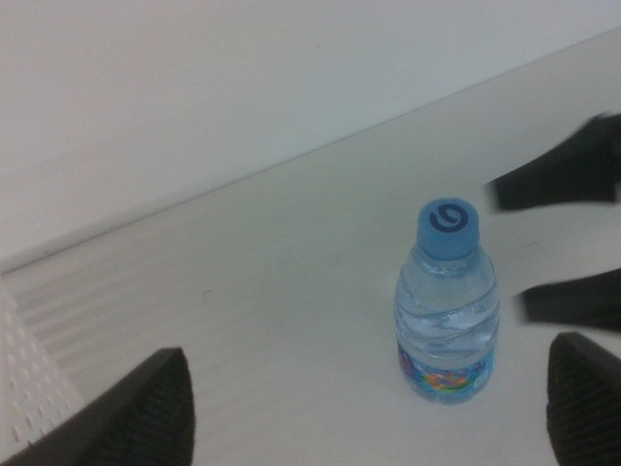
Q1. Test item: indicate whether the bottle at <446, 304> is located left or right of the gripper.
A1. right

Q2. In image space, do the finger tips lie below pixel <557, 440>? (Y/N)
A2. N

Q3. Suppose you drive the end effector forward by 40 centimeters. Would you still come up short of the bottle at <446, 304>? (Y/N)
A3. N

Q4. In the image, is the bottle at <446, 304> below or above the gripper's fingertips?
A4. above

